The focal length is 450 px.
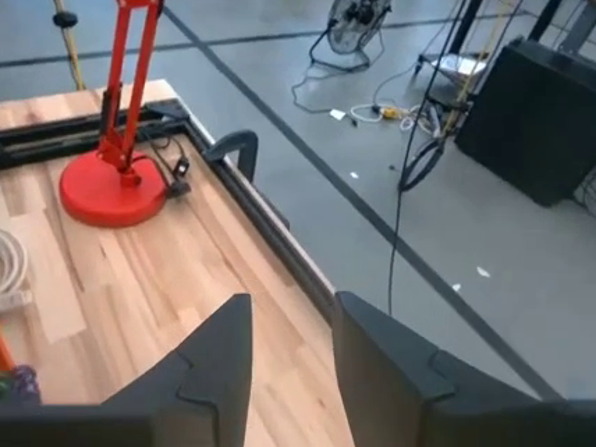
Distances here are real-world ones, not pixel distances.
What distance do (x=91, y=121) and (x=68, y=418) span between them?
771mm

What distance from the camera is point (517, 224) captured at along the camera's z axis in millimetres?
2220

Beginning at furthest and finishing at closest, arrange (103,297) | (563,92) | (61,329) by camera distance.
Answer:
(563,92) > (103,297) > (61,329)

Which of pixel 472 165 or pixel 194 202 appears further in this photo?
pixel 472 165

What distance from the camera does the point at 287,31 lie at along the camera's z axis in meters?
3.477

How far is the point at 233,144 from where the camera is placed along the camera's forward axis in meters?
0.714

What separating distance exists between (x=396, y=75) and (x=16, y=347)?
3.131 meters

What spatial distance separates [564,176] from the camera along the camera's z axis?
224.9cm

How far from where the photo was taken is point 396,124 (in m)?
2.708

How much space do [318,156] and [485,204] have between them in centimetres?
84.1

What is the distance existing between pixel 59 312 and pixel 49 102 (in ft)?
1.468

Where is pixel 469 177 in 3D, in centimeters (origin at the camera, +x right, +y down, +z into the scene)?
(88.0, -23.6, 243.8)

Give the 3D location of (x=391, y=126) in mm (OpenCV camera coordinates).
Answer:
(532, -561, 2687)

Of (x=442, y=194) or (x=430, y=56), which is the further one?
(x=430, y=56)

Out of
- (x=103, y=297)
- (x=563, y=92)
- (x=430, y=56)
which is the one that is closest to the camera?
(x=103, y=297)

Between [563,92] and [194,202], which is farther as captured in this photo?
[563,92]

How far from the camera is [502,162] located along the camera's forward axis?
97.07 inches

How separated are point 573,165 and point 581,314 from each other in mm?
722

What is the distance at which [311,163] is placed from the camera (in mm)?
2261

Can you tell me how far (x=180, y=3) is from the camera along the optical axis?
3553mm

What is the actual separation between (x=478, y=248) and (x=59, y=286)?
1865mm

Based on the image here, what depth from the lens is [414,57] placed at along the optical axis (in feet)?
11.414

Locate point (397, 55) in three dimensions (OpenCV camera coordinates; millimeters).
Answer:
(725, -1248, 3459)
